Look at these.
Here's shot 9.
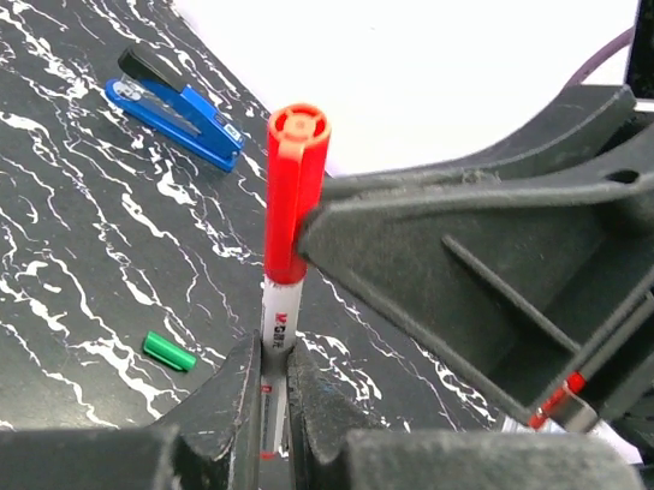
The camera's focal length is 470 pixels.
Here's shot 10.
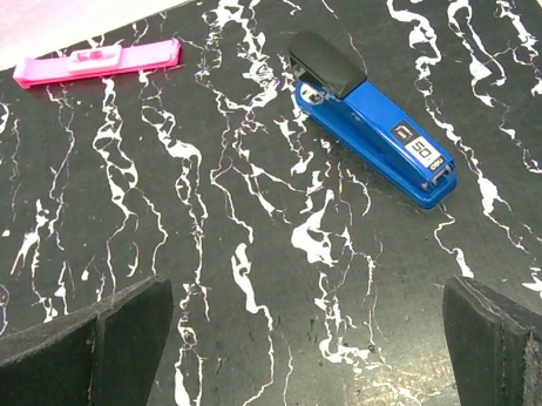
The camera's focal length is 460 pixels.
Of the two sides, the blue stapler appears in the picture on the right.
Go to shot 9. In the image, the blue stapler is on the left.
